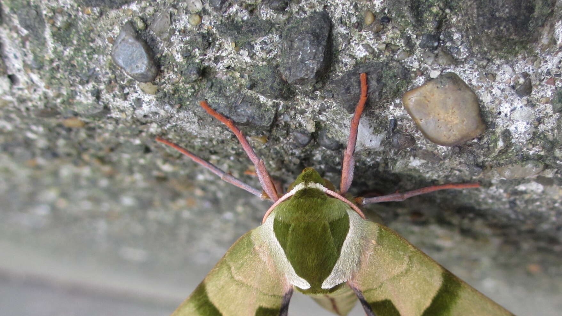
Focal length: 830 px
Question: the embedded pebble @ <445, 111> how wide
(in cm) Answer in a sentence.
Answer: The true width of the embedded pebble @ <445, 111> is 1.0 centimeters.

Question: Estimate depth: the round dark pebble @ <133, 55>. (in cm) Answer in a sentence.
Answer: The round dark pebble @ <133, 55> sits 12.2 centimeters from the camera.

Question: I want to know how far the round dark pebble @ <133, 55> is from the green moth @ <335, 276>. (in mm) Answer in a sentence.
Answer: The segment joining the round dark pebble @ <133, 55> and the green moth @ <335, 276> has a length of 45 millimeters.

